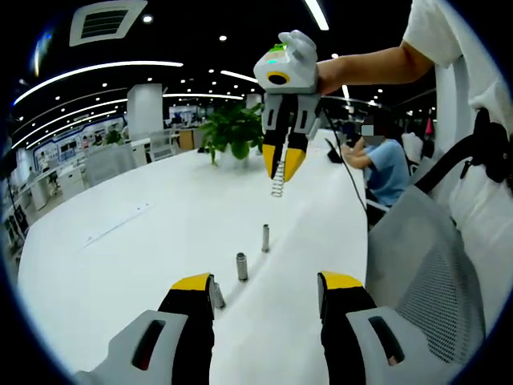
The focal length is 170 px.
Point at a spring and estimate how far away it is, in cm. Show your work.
Pixel: (278, 180)
Edges: (276, 197), (281, 161)
Size in the image = √((281 - 276)² + (197 - 161)²) = 36 px
Physical size ≈ 5.2 cm
Distance = focal length · physical size / size in the image = 170 · 5.2 / 36 = 24.6 cm
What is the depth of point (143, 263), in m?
0.255
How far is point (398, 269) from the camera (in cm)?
20.7
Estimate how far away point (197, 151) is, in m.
1.185
